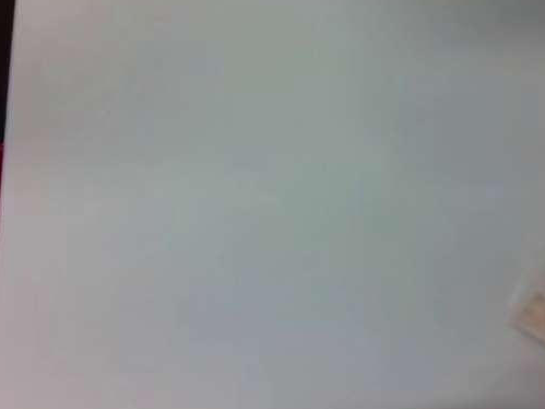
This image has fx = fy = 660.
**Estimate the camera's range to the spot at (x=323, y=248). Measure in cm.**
20.3 centimetres

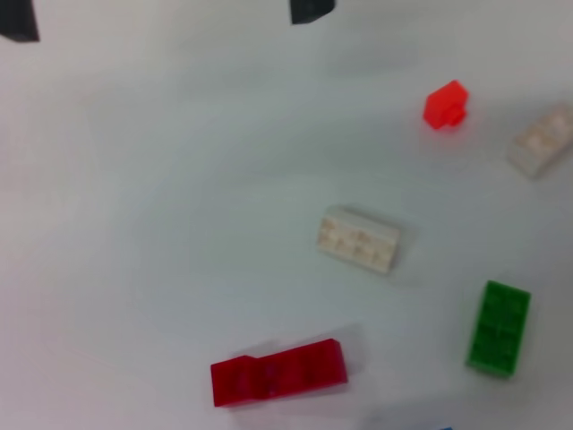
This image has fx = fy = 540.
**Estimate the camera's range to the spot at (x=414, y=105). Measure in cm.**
25.6 centimetres

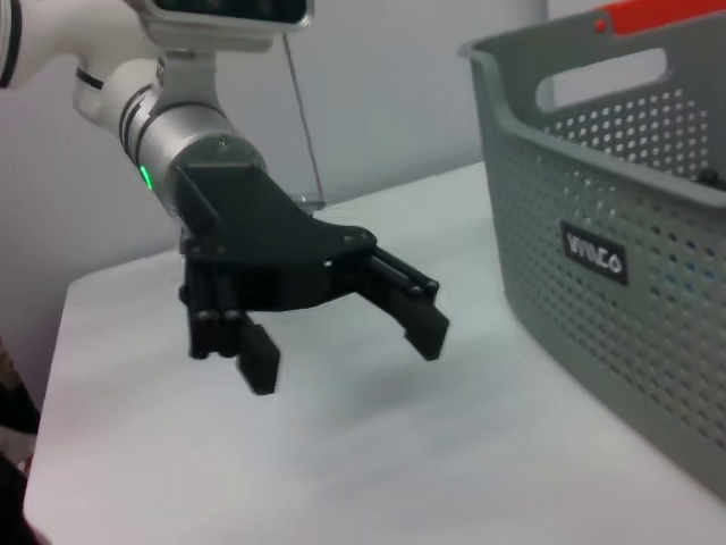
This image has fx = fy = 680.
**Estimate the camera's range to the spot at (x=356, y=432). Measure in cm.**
42.8 centimetres

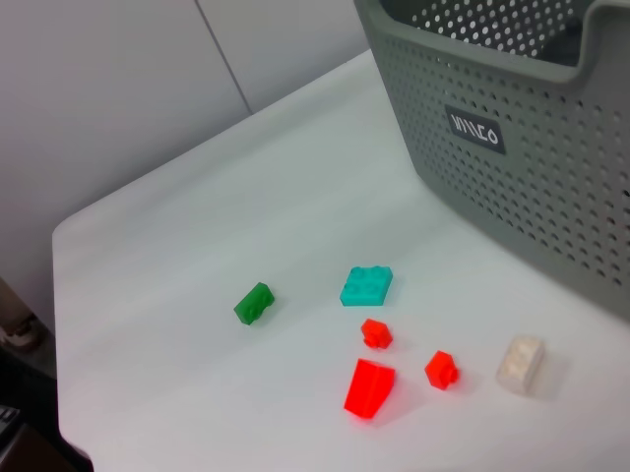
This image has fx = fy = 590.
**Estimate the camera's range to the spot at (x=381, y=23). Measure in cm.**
38.9 centimetres

